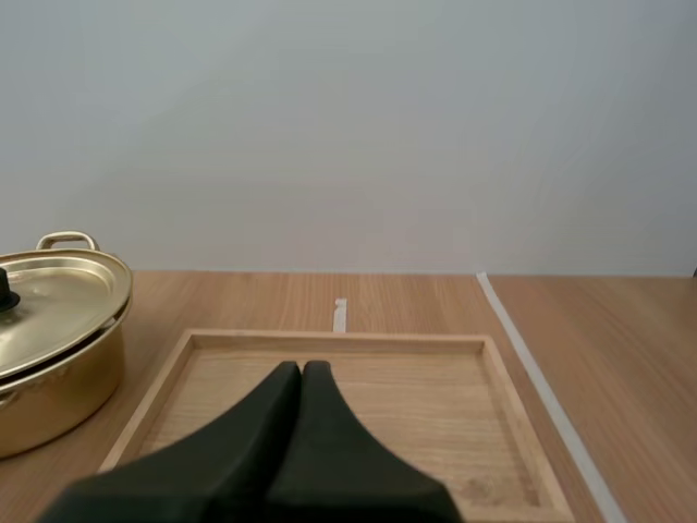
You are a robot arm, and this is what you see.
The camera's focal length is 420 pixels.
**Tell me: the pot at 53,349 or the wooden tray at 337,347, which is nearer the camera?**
the pot

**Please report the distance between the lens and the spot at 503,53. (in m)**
0.39 m

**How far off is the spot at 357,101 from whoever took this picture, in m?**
0.41 m

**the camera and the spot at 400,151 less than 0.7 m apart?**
yes

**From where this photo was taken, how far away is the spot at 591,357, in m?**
0.37 m

